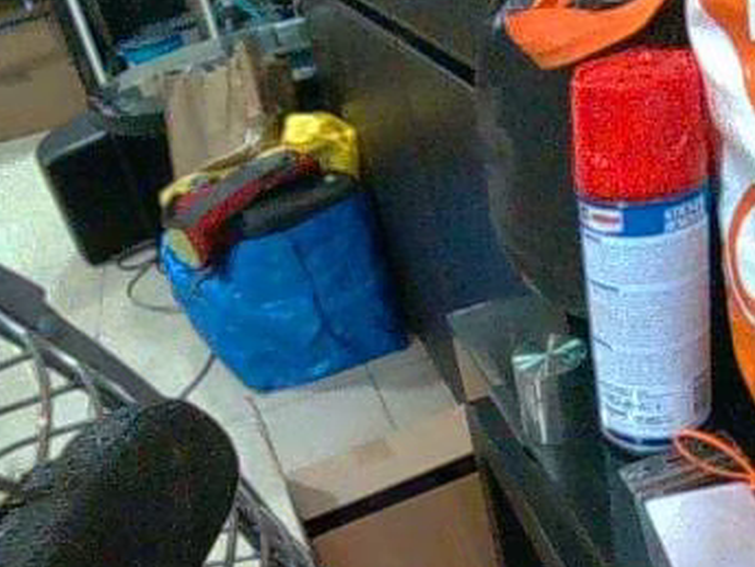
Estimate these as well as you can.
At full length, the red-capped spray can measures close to 7.4 inches.
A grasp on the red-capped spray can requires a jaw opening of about 2.2 inches.
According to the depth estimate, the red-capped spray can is 15.0 inches from the camera.
